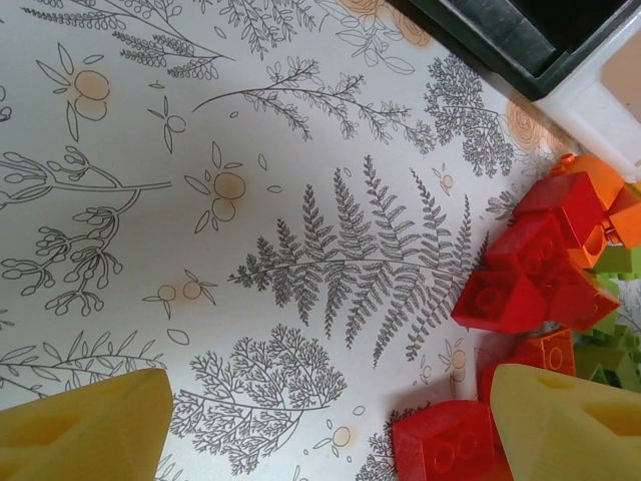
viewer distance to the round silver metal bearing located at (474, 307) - round silver metal bearing not found
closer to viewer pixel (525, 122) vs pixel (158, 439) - pixel (158, 439)
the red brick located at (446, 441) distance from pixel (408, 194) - 12 centimeters
